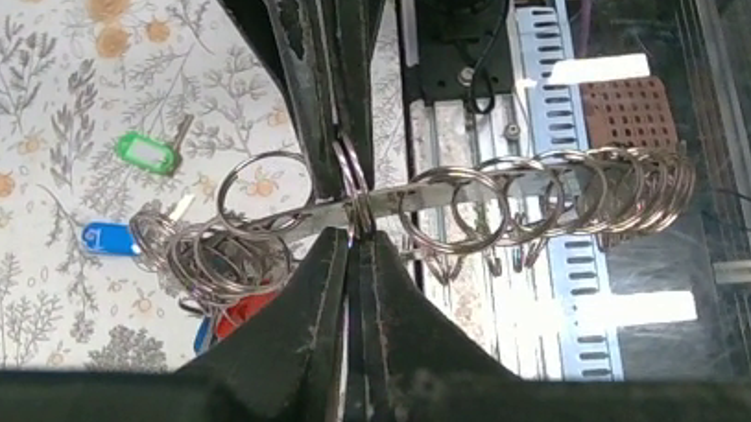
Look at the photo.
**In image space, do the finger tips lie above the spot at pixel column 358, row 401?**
Yes

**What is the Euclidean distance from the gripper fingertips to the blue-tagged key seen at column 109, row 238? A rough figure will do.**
Approx. 42 centimeters

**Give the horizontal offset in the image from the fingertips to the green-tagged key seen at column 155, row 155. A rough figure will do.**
Left 15 centimeters

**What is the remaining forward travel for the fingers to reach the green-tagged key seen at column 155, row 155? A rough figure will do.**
Approx. 27 centimeters

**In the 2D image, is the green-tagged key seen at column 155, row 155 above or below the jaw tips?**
Above

